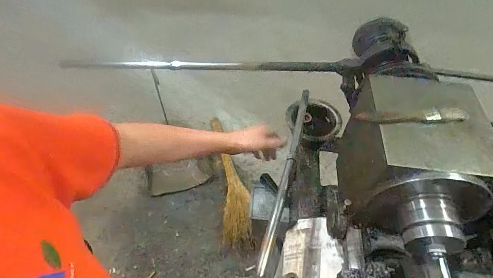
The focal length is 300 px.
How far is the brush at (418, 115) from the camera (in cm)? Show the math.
Edge pixels: (354, 118), (467, 113)
Physical size across the view ~ 15.1 cm
Size in the image = sqrt((467 - 354)**2 + (118 - 113)**2) = 113 px
Distance = focal length * physical size / size in the image = 300 * 15.1 / 113 = 40.1 cm
